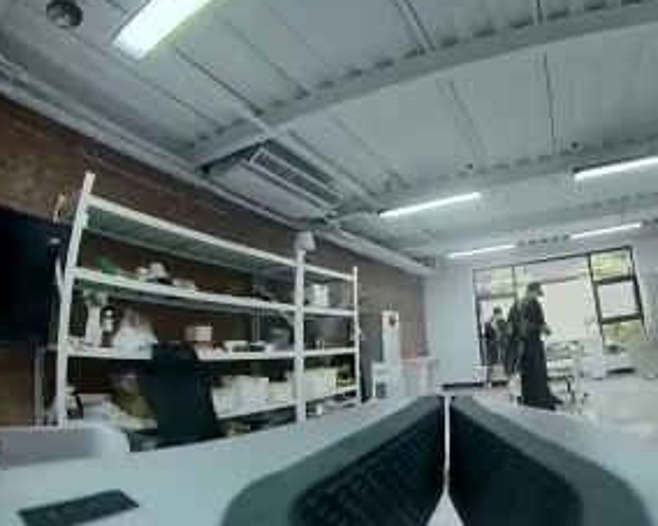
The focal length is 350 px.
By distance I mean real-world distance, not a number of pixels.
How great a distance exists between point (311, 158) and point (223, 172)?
86.8 centimetres

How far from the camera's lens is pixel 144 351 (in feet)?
7.670

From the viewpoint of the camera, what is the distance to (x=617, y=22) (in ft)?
4.195

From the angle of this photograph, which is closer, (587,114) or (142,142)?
(587,114)

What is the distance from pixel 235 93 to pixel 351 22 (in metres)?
1.198

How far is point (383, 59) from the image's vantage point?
2.208 metres

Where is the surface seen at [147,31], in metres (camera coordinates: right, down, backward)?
(-1.014, -1.125, -1.614)

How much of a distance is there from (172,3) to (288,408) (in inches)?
142.09

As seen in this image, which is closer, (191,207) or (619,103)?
(619,103)

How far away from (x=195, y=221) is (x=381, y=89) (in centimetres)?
223.9

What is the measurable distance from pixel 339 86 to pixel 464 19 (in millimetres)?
1037

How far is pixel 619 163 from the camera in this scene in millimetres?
2454

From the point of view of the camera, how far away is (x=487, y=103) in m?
2.491

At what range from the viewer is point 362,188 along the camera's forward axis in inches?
168.79

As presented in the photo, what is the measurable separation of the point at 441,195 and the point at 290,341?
2.294 metres

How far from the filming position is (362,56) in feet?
7.257

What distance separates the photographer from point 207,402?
2380mm

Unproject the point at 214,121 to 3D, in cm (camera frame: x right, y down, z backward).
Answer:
(-108.2, -123.0, -313.1)

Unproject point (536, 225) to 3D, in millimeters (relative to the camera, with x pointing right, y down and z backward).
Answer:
(3140, -537, -4706)

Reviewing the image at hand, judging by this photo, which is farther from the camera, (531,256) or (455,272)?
(455,272)

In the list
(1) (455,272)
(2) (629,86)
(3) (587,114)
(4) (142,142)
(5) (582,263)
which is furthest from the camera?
(1) (455,272)

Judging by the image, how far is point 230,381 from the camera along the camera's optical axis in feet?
10.020

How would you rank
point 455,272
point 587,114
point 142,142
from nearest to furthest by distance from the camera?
point 587,114 < point 142,142 < point 455,272
